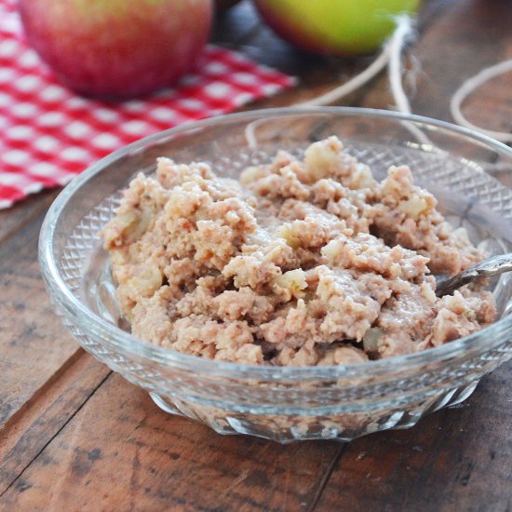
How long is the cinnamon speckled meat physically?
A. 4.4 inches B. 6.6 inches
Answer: A. 4.4 inches
